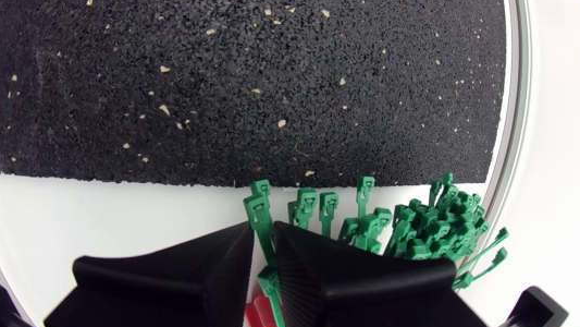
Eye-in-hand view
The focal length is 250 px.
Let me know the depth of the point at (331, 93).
About 14.5 centimetres

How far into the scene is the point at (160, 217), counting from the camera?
About 13.6 centimetres

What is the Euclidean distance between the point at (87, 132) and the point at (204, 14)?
About 8.7 centimetres

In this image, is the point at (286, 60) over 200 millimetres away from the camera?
No

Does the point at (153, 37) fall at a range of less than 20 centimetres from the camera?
Yes

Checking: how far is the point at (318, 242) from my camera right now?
About 7.4 centimetres

